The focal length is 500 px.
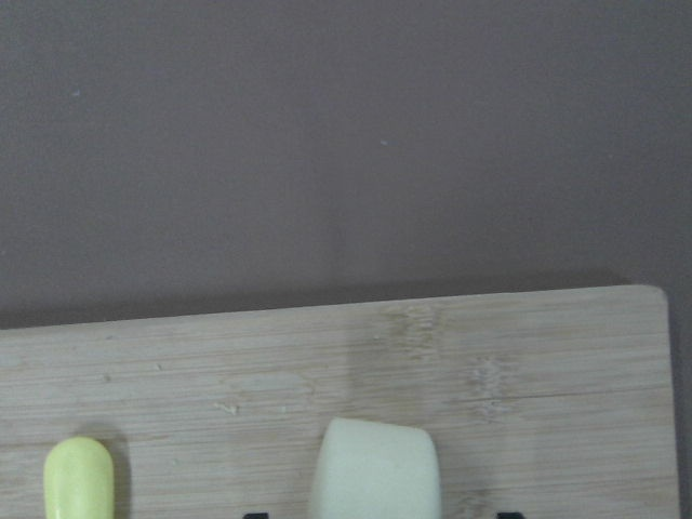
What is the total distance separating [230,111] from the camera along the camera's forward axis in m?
0.186

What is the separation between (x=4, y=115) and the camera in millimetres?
187

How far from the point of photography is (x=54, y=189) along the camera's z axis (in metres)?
0.187

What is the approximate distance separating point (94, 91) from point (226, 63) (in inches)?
1.98

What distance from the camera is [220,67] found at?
186 millimetres

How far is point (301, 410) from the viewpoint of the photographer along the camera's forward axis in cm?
17.0

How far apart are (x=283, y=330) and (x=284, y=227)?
1.56 inches

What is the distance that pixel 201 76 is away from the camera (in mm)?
186

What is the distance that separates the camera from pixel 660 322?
0.170 meters

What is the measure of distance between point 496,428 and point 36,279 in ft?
0.574

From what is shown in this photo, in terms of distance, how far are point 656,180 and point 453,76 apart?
85mm

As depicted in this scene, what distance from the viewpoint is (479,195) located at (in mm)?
186

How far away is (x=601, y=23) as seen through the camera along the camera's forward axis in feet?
0.605

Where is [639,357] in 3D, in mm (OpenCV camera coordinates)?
(100, 33, 170)

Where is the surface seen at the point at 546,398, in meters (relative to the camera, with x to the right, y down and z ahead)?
(0.068, 0.046, 0.170)

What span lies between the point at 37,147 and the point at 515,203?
0.179 meters

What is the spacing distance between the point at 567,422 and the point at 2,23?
0.250 m

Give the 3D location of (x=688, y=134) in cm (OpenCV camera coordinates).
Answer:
(12.7, -4.7, 18.5)
